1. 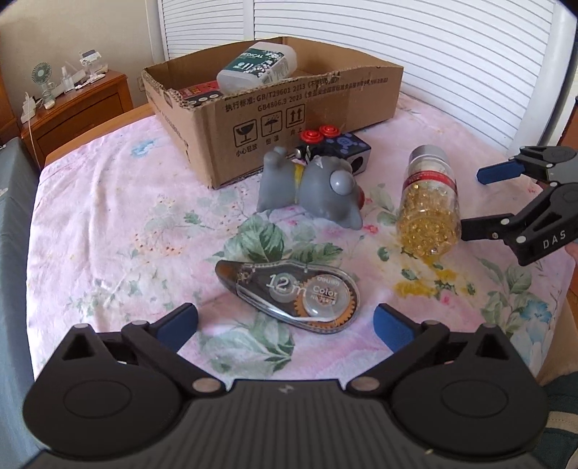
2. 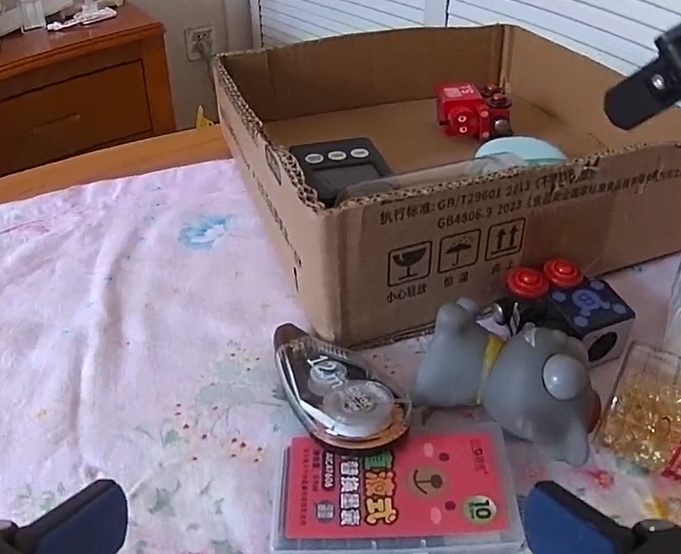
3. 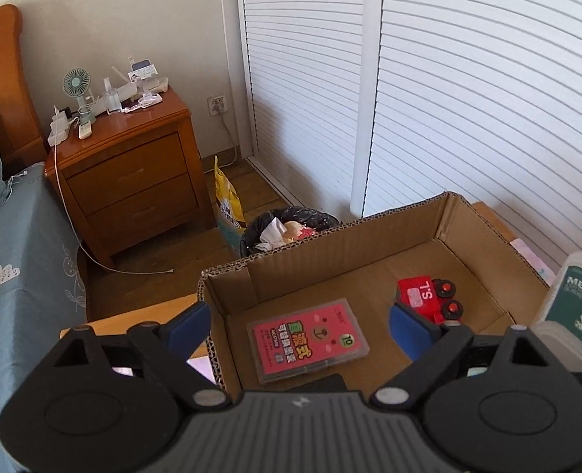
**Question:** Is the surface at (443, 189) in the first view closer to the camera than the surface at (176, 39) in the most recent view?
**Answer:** yes

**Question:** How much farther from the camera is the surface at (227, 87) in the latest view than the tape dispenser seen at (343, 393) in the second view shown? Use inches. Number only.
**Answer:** 39.0

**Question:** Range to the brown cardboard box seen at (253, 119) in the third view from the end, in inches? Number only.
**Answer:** 7.4

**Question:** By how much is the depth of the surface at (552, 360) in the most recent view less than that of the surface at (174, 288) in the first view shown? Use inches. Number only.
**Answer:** 4.0

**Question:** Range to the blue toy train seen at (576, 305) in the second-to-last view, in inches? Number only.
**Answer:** 10.3

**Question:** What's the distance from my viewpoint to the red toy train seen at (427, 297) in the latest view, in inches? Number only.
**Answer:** 9.1

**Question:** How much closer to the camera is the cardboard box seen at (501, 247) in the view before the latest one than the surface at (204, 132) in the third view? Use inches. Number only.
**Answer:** 40.4

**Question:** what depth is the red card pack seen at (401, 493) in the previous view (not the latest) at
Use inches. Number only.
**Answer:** 8.3

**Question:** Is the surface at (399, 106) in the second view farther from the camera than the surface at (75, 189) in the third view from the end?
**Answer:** yes

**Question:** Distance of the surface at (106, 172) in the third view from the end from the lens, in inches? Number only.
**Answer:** 9.4

